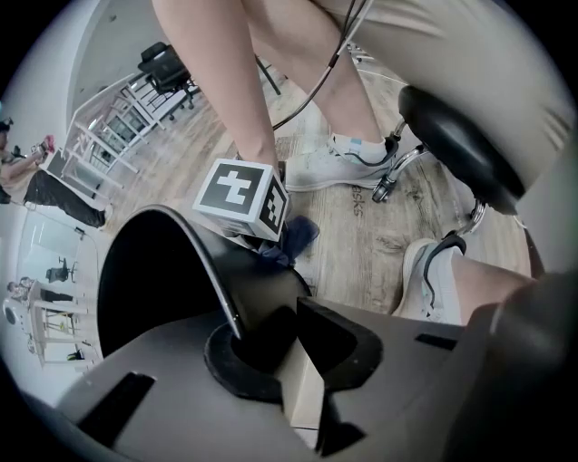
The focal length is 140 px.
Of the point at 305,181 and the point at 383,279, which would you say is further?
the point at 305,181

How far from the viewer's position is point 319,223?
0.315 metres

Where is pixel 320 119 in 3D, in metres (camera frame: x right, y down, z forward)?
(0.128, -0.455, 0.455)

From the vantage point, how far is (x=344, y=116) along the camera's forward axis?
195 mm

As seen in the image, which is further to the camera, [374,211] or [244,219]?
[374,211]

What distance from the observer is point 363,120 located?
0.193 meters

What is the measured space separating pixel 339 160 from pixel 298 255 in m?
0.221

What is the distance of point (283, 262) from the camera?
257 millimetres

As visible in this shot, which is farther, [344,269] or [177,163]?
[177,163]

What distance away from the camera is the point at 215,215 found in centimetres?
12.1

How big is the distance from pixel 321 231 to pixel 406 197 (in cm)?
25.3

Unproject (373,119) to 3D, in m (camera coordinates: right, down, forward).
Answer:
(0.161, -0.215, 0.193)

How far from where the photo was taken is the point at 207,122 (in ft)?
2.242

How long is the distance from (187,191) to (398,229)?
2.338 feet

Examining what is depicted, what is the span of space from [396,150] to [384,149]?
25 millimetres

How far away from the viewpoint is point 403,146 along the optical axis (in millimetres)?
333

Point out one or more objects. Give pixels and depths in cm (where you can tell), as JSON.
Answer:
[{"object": "bin", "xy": [151, 271]}, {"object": "cloth", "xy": [293, 240], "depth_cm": 30.3}]

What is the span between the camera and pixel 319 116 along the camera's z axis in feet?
1.521
